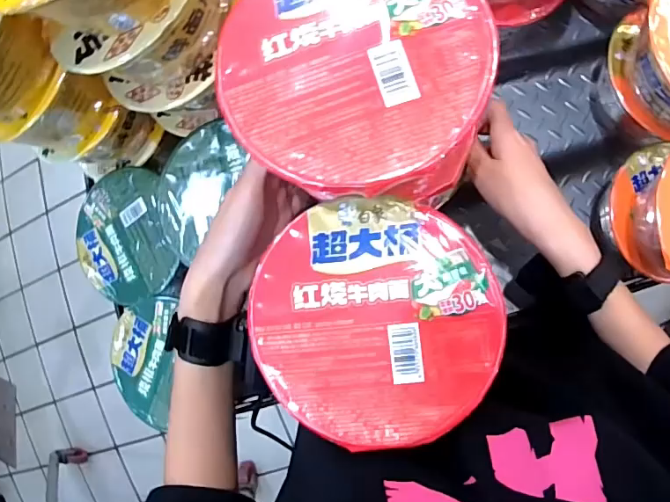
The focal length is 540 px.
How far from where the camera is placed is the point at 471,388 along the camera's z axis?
292 millimetres

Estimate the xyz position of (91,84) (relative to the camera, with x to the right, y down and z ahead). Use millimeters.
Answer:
(-229, -146, 445)

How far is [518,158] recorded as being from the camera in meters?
0.39

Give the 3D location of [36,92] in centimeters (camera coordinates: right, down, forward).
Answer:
(-26.0, -12.6, 39.5)

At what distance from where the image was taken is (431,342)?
30.0cm

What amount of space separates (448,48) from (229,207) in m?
0.19

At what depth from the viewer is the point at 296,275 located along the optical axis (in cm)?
31.9

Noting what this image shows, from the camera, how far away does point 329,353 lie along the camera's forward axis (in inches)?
12.34

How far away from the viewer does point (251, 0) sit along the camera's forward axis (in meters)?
0.28

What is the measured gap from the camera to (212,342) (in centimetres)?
39.7

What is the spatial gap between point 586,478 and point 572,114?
1.472 feet

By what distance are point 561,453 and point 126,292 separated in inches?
18.43

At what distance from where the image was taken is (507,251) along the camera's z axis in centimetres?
60.4

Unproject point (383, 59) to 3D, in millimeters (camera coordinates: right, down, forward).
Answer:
(22, -97, 264)

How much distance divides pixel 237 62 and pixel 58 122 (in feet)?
0.85

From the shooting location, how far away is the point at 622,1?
45.0 cm
